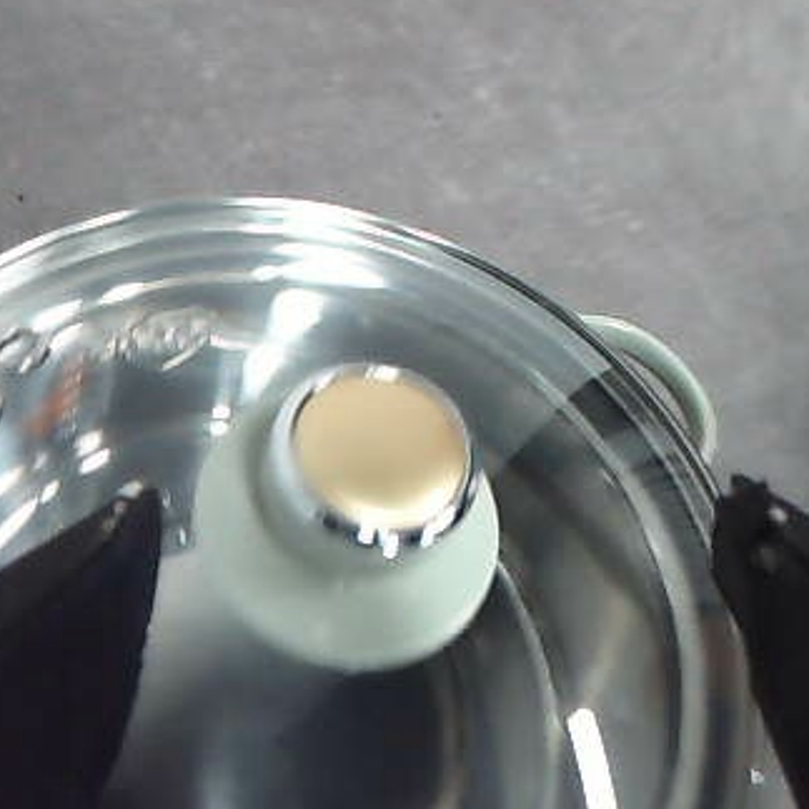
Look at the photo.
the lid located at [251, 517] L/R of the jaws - left
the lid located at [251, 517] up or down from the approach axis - down
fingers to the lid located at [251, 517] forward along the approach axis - 10.1 centimetres
